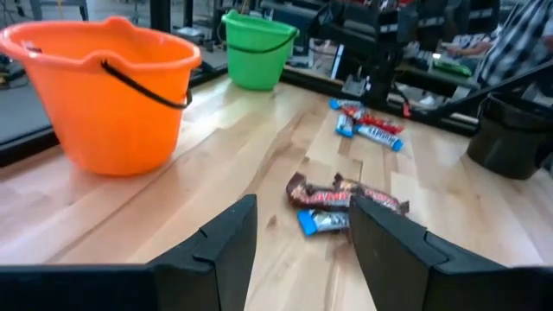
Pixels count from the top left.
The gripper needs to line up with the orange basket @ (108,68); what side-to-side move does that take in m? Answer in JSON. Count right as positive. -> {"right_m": -0.140}
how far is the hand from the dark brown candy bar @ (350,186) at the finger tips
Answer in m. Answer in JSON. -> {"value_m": 0.253}
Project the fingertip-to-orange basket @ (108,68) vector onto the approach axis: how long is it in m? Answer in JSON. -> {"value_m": 0.123}
